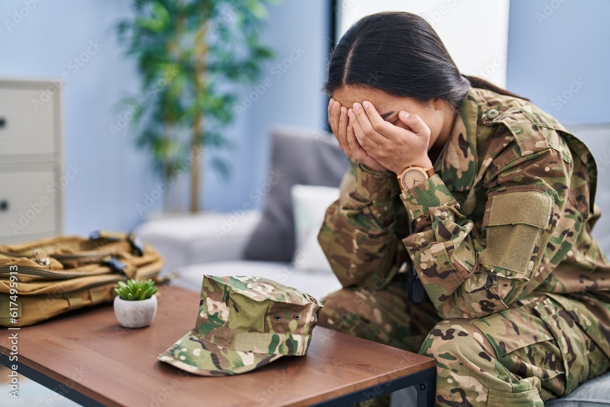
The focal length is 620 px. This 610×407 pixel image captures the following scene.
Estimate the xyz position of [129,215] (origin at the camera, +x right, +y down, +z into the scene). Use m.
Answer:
(-0.95, 0.06, 3.36)

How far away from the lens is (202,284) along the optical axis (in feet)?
3.51

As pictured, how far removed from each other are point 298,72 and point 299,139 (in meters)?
1.10

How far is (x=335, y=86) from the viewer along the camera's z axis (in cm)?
121

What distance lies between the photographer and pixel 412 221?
1222mm

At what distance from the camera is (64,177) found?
248cm

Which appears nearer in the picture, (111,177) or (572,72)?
(572,72)

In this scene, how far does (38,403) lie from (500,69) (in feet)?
6.15

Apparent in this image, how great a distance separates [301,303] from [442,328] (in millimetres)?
279

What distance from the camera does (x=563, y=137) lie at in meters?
1.23

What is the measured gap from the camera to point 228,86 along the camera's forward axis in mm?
3617

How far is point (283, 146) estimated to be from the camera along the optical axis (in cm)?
233

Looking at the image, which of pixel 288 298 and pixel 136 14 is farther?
pixel 136 14

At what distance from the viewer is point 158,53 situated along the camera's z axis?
297cm

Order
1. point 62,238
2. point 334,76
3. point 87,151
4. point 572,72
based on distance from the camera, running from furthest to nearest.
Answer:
point 87,151 → point 572,72 → point 62,238 → point 334,76

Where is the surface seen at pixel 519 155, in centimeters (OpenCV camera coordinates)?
(39, -9, 114)

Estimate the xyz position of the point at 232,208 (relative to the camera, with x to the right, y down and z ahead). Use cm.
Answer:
(-44, 3, 374)

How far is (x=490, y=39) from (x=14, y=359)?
1.96m

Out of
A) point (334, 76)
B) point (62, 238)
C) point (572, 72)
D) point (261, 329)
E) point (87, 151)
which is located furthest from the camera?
point (87, 151)

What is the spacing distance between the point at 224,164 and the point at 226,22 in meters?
0.75

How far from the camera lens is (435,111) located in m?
1.21

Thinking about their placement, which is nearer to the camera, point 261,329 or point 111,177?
point 261,329

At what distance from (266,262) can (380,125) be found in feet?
3.86
